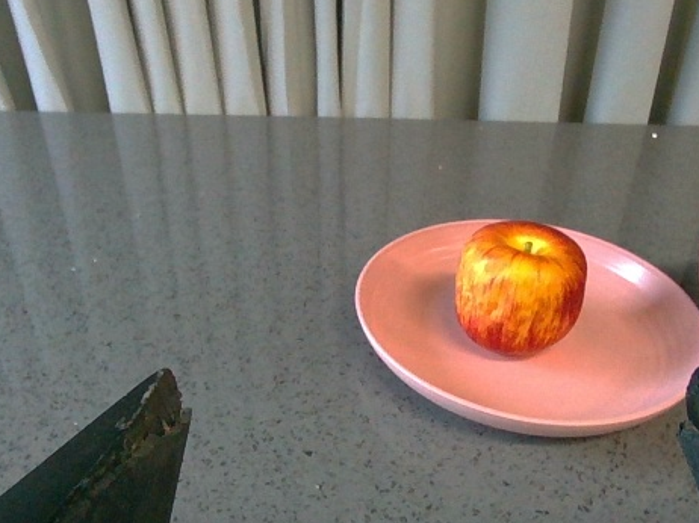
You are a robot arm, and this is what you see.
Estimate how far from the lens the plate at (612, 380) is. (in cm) Roughly 32.0 cm.
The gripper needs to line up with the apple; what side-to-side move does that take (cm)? My estimate is 6.7 cm to the right.
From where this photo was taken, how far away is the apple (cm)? I'd say 29.9 cm.
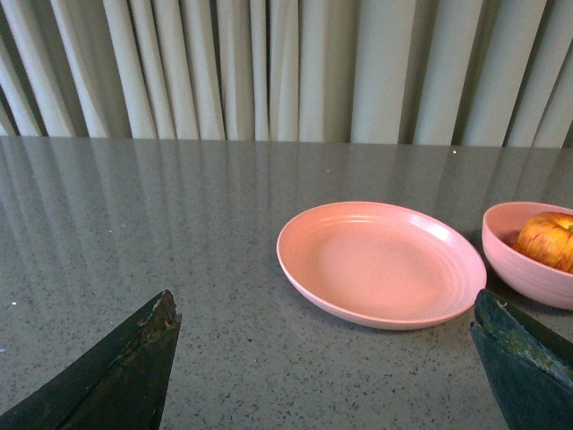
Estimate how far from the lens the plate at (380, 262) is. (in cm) Roughly 36.4 cm.
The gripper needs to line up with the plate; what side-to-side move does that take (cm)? My estimate is 8.8 cm to the right.
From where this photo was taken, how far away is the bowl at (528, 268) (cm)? I'd say 28.2 cm.
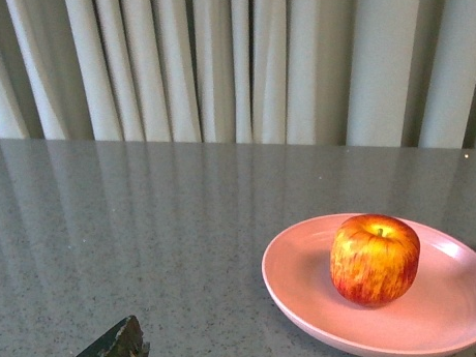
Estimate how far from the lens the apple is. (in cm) Roughly 30.0 cm.
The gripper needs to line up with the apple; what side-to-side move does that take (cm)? My estimate is 6.7 cm to the right.
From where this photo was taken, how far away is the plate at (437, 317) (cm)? I'd say 32.6 cm.
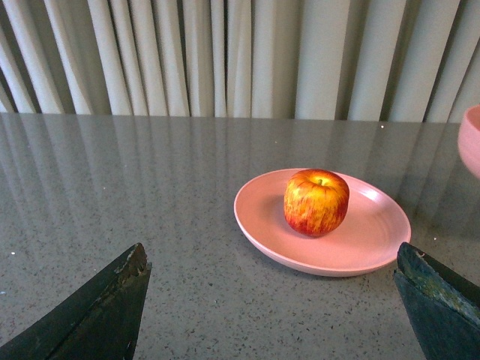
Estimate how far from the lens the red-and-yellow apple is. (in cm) Roughly 29.8 cm.
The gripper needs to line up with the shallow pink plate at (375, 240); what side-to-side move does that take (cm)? My estimate is 14.1 cm to the right.
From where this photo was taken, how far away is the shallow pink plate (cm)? I'd say 33.0 cm.
